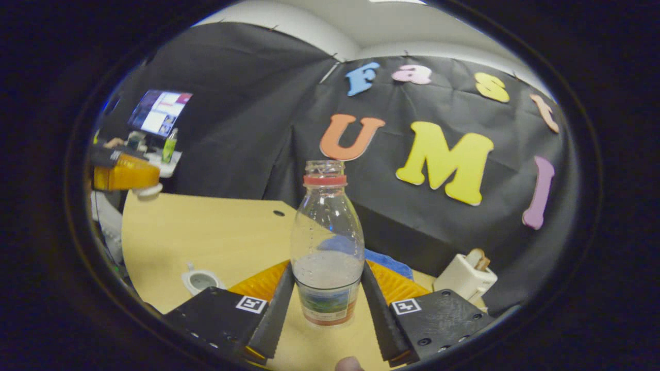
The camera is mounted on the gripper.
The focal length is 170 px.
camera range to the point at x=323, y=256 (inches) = 4.2
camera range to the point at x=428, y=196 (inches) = 21.2
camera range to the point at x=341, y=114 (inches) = 36.5
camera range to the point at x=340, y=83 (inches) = 41.7
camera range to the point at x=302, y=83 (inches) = 42.3
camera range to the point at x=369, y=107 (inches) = 32.3
